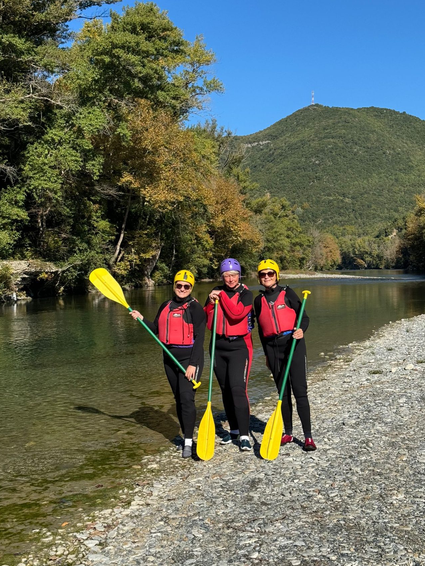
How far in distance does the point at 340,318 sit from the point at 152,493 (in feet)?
59.5

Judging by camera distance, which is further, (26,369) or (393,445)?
(26,369)

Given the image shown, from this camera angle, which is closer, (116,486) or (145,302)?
(116,486)

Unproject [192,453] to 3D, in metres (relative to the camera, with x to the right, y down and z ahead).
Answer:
(-0.26, 2.20, 6.89)

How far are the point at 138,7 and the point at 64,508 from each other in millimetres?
37743

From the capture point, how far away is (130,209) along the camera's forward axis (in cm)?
4343

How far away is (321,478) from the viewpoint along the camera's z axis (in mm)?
5619

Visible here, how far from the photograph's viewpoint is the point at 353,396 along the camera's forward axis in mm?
9516

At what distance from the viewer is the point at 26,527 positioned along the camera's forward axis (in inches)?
198

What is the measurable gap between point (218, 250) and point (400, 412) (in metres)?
52.2

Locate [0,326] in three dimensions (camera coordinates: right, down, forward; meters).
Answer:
(-8.11, 1.65, 20.29)

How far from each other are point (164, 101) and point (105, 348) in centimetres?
2652

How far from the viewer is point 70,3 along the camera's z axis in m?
32.4

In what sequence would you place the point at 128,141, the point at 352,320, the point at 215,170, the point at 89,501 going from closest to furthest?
the point at 89,501 → the point at 352,320 → the point at 128,141 → the point at 215,170

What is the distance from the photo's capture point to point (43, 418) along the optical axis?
889 cm

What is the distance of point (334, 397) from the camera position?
376 inches

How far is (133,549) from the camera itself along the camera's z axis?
14.5 ft

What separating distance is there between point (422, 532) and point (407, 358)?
9079 mm

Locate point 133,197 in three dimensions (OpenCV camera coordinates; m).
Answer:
(-6.47, -6.98, 43.49)

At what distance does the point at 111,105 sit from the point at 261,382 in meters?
30.1

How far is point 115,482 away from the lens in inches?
238

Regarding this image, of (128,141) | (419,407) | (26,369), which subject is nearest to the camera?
(419,407)
